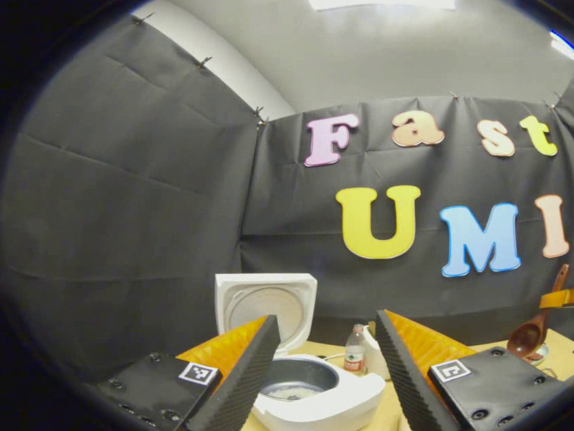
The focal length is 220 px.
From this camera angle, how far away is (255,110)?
1.499 meters

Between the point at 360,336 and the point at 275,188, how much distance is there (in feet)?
2.985

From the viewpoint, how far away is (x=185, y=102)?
83.5cm

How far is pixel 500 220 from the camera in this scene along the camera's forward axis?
0.561 m

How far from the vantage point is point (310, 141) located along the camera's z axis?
3.885 ft

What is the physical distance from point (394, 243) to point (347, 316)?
0.408 metres

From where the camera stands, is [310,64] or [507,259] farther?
[310,64]

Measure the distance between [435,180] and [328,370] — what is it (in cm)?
89.1

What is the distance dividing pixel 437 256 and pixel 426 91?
2.478 metres

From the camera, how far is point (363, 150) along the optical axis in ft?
3.238

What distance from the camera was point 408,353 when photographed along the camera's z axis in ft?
0.244

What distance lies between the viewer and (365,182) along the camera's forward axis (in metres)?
0.930

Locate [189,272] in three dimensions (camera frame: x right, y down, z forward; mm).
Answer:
(-437, 275, 873)

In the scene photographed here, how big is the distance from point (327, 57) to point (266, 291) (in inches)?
109.78

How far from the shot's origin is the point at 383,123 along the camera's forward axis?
981 mm

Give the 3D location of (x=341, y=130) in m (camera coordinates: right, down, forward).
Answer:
(0.283, -0.537, 1.100)

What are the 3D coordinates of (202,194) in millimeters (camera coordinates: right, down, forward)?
(-408, -110, 991)

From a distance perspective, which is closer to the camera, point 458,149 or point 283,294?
point 283,294

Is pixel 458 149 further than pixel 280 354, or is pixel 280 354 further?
pixel 458 149

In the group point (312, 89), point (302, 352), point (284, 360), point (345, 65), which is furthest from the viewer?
point (312, 89)

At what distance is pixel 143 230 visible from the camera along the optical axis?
68.6 cm

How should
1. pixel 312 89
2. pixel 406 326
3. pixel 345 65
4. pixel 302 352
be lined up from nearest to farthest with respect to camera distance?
1. pixel 406 326
2. pixel 302 352
3. pixel 345 65
4. pixel 312 89

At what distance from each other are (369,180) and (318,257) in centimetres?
45.6
